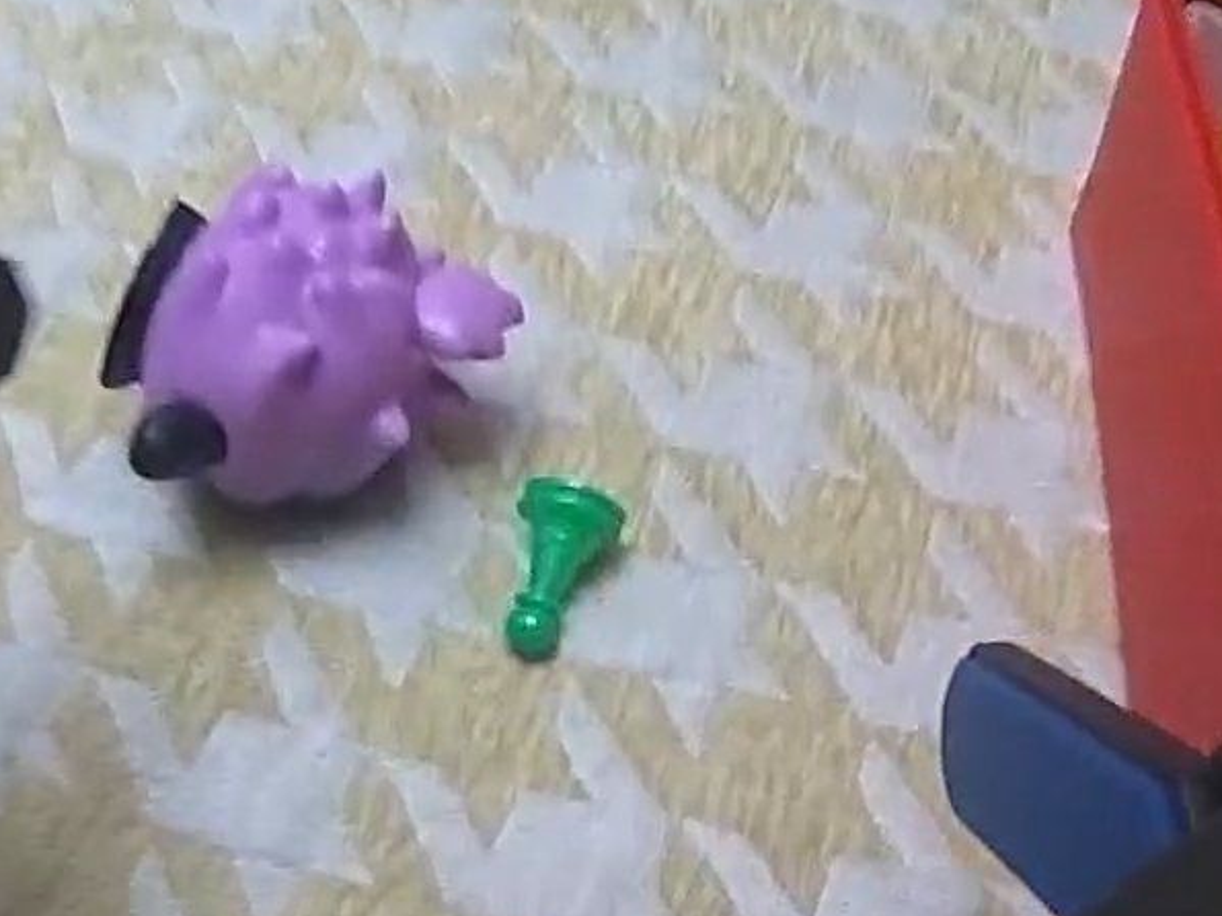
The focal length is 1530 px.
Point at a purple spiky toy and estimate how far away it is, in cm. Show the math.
Pixel: (290, 337)
Endpoints: (157, 479), (396, 216)
Size in pixels = √((396 − 157)² + (479 − 216)²) = 355 px
True size ≈ 5.3 cm
Depth = focal length × true size ÷ size in pixels = 1530 × 5.3 ÷ 355 = 22.8 cm
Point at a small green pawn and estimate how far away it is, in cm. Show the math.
Pixel: (576, 524)
Endpoints: (555, 652), (575, 481)
Size in pixels = √((575 − 555)² + (652 − 481)²) = 172 px
True size ≈ 2.6 cm
Depth = focal length × true size ÷ size in pixels = 1530 × 2.6 ÷ 172 = 23.1 cm
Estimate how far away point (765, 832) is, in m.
0.20
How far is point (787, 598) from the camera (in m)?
0.23
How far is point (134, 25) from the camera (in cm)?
33.7
